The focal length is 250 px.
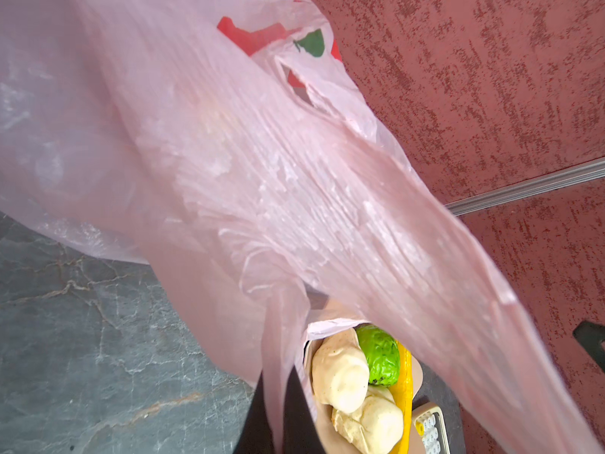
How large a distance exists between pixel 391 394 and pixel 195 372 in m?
0.242

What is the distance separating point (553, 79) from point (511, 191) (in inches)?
13.88

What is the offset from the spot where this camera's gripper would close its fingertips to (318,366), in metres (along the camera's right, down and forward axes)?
(0.027, 0.097, 0.198)

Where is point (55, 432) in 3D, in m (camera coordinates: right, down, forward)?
(-0.158, 0.123, 0.149)

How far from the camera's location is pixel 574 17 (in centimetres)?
44.3

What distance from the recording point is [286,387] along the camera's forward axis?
76 mm

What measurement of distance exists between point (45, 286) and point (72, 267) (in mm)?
19

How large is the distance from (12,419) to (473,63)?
732mm

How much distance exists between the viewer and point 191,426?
8.21 inches

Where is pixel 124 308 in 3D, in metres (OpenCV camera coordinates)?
(-0.143, 0.061, 0.192)

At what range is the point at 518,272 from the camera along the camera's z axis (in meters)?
0.752

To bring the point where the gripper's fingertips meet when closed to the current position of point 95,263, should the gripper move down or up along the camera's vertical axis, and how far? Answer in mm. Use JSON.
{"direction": "up", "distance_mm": 24}

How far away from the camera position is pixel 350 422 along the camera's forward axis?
29.7cm

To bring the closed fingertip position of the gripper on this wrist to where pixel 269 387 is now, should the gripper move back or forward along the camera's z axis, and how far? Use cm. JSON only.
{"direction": "back", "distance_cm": 1.8}

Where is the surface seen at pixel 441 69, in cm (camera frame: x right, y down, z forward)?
(26.6, -28.6, 52.0)

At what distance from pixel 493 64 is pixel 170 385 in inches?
27.08

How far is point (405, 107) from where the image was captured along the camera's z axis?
0.596 meters

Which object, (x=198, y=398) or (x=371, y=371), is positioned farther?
(x=371, y=371)

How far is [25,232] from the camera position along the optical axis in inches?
6.19

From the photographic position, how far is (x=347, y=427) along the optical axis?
29.6 centimetres

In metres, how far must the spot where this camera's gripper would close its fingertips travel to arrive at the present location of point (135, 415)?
0.168

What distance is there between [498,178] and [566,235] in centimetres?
20.0

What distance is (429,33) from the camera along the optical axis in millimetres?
467

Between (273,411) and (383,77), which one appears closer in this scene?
(273,411)

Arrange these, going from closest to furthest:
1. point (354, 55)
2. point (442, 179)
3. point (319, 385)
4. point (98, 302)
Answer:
point (98, 302), point (319, 385), point (354, 55), point (442, 179)

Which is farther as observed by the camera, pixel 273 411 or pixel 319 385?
pixel 319 385

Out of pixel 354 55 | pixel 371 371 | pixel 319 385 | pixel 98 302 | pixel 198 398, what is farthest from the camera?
pixel 354 55
